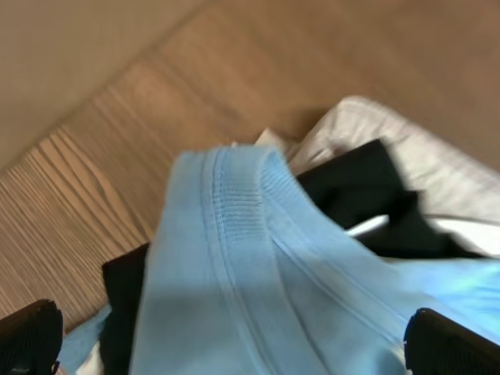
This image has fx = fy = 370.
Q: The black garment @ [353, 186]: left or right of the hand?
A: Right
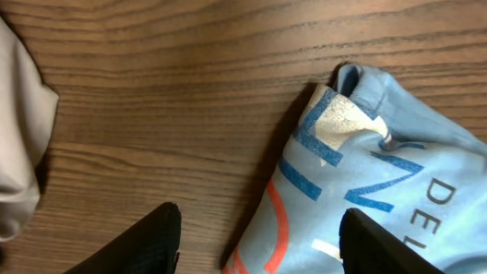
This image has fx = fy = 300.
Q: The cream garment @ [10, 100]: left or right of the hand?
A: Left
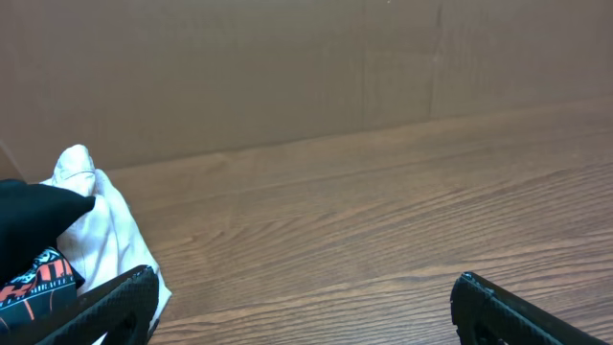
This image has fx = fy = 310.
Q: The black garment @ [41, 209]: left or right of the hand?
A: Left
